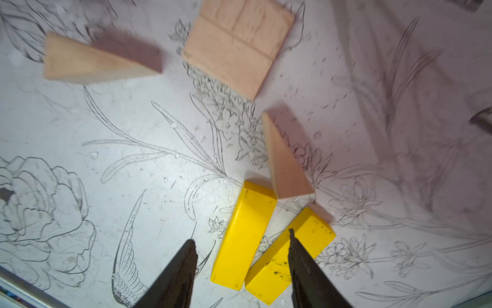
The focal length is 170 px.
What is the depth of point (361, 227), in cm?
16.4
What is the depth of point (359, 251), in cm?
16.9
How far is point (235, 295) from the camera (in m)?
0.18
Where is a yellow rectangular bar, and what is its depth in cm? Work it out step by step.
Location: (257, 200)
Edge pixels: (224, 286), (262, 186)
Size in pixels = sqrt((262 - 224)^2 + (286 - 186)^2) = 107 px
Actual size ≈ 9.5 cm
Depth = focal length * actual size / size in pixels = 170 * 9.5 / 107 = 15.1 cm
